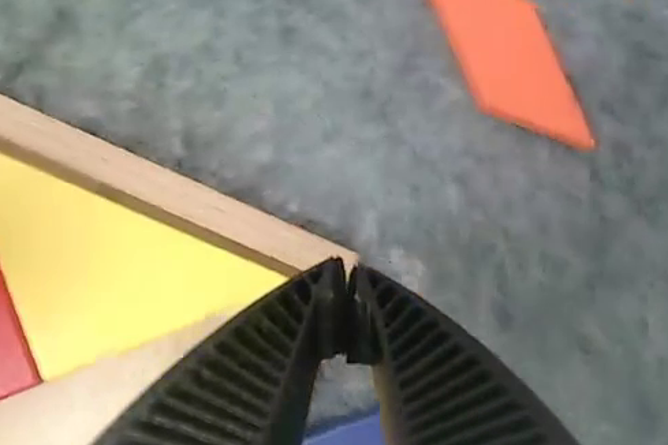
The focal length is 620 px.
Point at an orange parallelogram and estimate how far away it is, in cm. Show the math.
Location: (506, 56)
Edge pixels: (463, 76), (549, 36)
Size in pixels = √((549 - 463)² + (76 - 36)²) = 95 px
Real size ≈ 2.8 cm
Depth = focal length · real size / size in pixels = 620 · 2.8 / 95 = 18.3 cm
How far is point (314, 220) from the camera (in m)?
0.18
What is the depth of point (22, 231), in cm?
16.6
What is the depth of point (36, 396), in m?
0.17
